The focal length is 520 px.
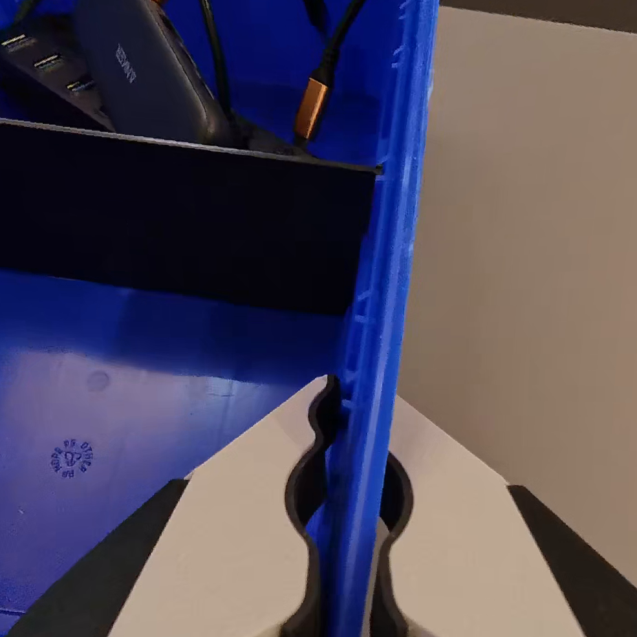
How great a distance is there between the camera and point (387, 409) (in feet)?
0.321

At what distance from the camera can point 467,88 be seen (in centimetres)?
30.0

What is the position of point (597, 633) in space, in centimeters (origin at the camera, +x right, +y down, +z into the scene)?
(3.7, 4.1, 5.9)

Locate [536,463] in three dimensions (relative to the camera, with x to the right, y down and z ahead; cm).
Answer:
(8.4, 5.5, 18.9)

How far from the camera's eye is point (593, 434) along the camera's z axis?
194 mm

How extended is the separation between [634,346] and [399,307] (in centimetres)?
15.9

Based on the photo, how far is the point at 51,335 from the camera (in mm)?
215

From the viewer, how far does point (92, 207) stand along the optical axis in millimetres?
187

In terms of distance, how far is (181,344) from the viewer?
212 mm

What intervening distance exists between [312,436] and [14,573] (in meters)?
0.131

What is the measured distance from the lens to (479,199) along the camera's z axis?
0.259 meters

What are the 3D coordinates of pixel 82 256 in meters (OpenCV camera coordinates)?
(-0.088, -0.021, 0.212)

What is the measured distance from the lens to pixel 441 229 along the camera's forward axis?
9.83 inches

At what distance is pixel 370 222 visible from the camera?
16.6 centimetres
